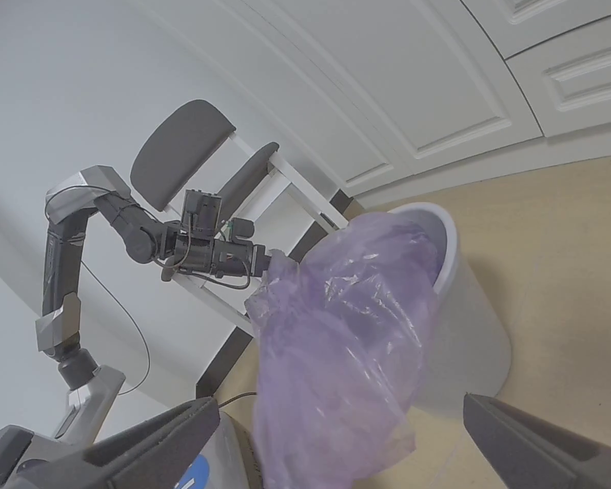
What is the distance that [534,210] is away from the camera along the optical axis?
1.368 ft

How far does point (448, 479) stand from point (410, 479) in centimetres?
6.0

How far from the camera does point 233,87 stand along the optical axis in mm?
1003

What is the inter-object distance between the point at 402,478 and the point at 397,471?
0.56 inches

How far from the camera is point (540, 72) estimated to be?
12.56 inches

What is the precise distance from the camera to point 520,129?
43.3 centimetres

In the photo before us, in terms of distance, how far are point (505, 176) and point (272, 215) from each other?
943 mm

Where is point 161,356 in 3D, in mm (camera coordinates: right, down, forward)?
(-662, 490, 1069)

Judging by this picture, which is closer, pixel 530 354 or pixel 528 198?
pixel 530 354

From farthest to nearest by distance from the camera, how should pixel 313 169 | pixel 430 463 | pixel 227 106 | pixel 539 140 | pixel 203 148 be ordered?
pixel 313 169, pixel 227 106, pixel 203 148, pixel 539 140, pixel 430 463

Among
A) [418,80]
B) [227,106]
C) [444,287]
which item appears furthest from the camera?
[227,106]

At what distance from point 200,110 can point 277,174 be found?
485 millimetres

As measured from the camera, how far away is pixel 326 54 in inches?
24.42

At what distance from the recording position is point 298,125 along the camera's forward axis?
0.96 meters

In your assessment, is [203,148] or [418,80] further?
[203,148]

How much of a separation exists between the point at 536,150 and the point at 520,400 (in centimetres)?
51.5

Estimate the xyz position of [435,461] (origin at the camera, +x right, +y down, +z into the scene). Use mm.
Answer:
(172, 294, 263)

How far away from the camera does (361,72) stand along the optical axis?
1.984 feet

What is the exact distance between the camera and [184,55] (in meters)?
0.98

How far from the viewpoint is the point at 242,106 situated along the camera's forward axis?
1.07m

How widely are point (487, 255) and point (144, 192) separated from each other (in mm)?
991

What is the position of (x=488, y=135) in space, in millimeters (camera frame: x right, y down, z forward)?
(407, -259, 501)

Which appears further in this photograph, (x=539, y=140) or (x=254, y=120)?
(x=254, y=120)
